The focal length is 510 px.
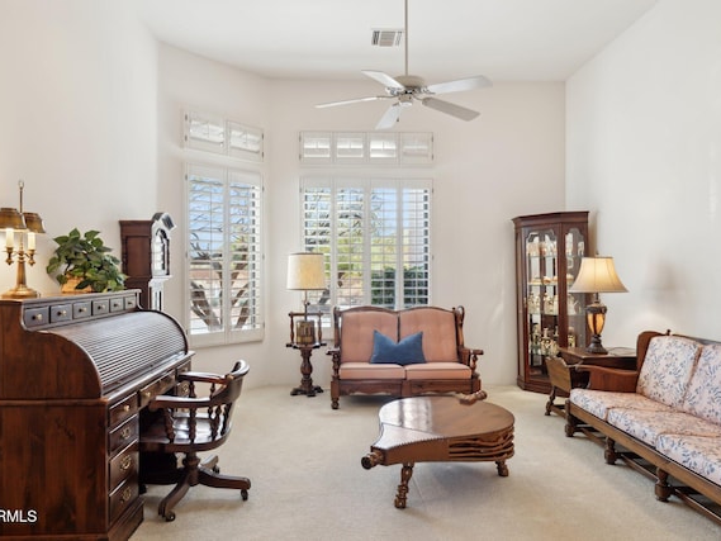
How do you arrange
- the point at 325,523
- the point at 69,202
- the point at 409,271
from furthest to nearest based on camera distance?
the point at 409,271 → the point at 69,202 → the point at 325,523

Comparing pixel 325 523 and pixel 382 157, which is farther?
pixel 382 157

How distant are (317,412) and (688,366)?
327cm

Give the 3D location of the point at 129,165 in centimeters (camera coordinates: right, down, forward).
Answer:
(-212, -96, 463)

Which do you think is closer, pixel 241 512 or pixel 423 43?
pixel 241 512

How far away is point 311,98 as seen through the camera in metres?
6.44

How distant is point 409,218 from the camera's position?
6525mm

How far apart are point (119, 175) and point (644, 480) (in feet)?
15.5

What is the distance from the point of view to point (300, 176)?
21.1 feet

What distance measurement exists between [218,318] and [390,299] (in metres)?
2.12

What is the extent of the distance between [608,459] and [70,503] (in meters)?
3.55

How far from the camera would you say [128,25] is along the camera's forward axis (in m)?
4.61

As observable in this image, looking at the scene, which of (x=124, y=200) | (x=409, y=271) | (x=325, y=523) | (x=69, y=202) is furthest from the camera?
(x=409, y=271)

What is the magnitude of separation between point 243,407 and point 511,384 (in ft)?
11.0

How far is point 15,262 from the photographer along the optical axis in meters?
3.05

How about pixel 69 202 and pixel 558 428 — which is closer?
pixel 69 202

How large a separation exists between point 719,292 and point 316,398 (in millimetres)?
3937

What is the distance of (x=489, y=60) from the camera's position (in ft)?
19.4

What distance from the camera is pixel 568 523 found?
2.90 m

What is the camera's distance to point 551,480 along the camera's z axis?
3498 millimetres

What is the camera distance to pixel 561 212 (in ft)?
19.6

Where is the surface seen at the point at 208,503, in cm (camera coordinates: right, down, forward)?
(-95, 145, 316)

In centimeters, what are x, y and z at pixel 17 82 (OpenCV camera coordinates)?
(-209, -114, 306)
